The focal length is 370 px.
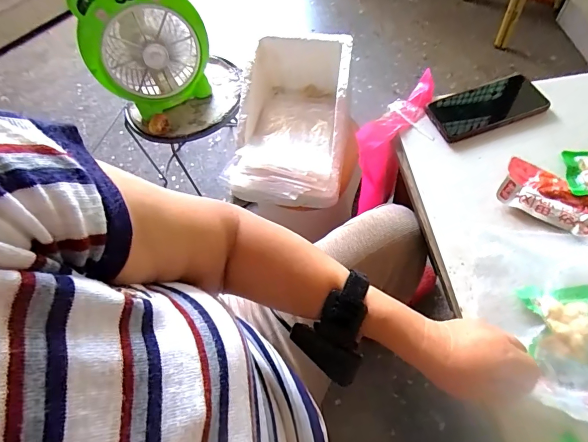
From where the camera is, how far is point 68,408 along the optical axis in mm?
170

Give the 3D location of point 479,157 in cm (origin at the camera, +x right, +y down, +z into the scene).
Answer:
(25.3, -8.7, 47.3)

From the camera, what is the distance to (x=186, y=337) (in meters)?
0.228

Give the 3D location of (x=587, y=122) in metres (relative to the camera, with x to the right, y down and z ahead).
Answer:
(0.405, -0.136, 0.467)

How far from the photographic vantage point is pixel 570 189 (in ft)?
1.403

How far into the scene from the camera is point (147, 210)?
9.72 inches

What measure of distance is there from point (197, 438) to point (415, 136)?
444mm

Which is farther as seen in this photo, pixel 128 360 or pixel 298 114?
pixel 298 114

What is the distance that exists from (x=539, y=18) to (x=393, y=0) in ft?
1.746

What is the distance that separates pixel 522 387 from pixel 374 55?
1.251m

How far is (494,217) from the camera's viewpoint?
1.411 feet

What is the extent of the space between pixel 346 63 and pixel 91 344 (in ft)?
2.244

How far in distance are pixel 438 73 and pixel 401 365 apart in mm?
966

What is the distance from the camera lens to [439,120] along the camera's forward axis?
0.501m

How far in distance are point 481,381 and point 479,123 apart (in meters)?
0.332

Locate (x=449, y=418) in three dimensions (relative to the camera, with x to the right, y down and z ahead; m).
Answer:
(0.322, 0.403, 0.737)

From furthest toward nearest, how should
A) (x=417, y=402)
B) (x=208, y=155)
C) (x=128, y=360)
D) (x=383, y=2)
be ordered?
(x=383, y=2) → (x=208, y=155) → (x=417, y=402) → (x=128, y=360)

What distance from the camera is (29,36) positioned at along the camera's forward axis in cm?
153.1

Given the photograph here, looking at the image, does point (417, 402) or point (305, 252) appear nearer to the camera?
point (305, 252)

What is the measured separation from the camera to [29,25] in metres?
1.640

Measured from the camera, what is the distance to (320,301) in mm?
324

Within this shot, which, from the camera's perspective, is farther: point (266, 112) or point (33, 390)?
point (266, 112)

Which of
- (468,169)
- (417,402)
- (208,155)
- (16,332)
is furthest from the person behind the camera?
(208,155)
